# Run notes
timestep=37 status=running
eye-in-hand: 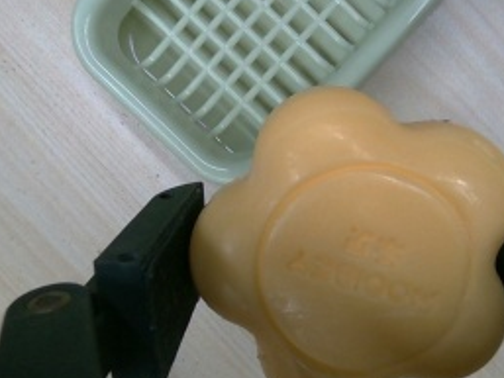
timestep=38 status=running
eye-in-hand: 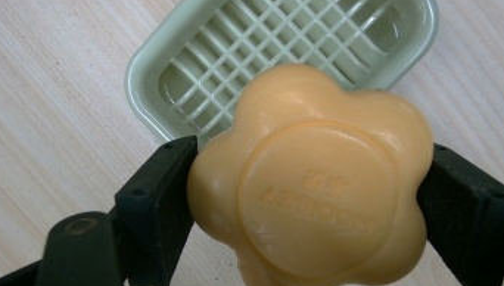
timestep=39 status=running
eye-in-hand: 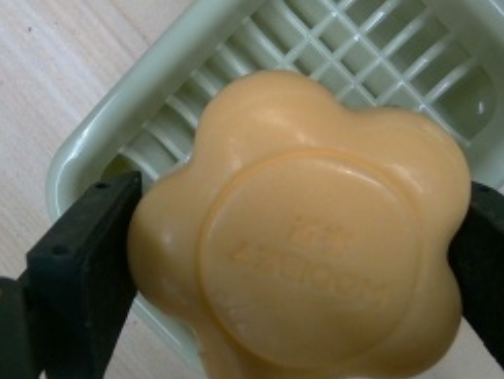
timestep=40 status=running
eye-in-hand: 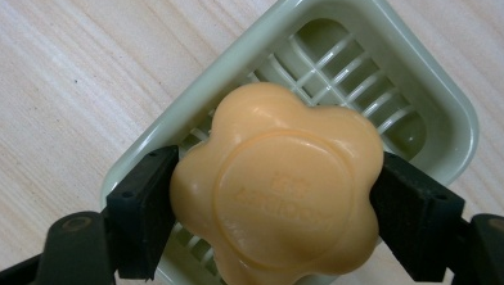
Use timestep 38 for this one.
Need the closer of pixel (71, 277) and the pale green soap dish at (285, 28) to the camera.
Pixel (71, 277).
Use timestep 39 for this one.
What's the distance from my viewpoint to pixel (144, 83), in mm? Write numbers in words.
One hundred fourteen millimetres.
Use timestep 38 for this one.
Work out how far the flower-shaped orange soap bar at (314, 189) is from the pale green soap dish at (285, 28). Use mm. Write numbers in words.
One hundred millimetres.
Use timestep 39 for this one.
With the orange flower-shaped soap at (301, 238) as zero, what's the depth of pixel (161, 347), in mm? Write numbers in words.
Eighty-eight millimetres.
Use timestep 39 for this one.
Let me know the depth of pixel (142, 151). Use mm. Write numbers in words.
One hundred thirty millimetres.
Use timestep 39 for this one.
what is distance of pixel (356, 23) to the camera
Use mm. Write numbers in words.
One hundred twenty-seven millimetres.
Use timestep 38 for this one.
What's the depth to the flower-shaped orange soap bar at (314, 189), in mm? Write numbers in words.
Seventy-one millimetres.
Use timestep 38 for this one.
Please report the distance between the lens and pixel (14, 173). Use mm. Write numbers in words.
One hundred eighty-eight millimetres.
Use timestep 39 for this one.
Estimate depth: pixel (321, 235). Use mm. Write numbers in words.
Seventy-one millimetres.
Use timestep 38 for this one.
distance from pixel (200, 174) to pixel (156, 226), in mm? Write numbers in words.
Seventeen millimetres.
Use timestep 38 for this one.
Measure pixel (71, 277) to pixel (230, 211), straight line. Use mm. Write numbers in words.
Thirty-three millimetres.
